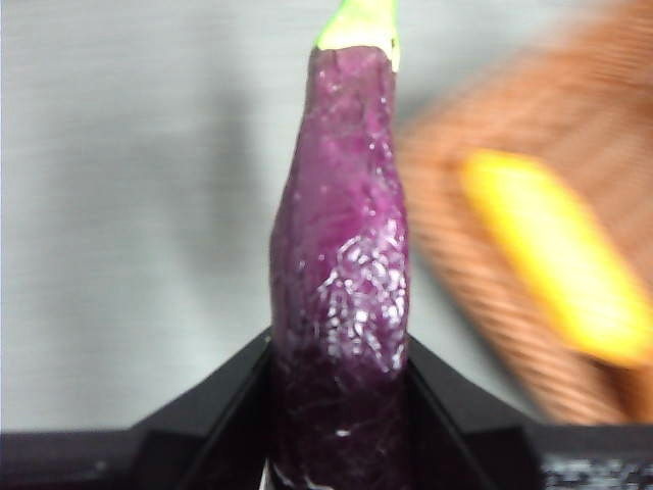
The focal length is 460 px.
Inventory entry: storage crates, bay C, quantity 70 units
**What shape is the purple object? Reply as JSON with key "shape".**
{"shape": "elongated"}

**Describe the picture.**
A shiny purple eggplant with a bright green top is held in a black gripper above a grey surface, with a blurry yellow object in a brown container to the right.

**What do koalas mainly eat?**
Koalas mainly eat eucalyptus leaves.

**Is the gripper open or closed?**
Closed around an object

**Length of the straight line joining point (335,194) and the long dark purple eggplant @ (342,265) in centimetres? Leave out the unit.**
1.4

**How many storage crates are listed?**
The inventory lists 70 units of storage crates.

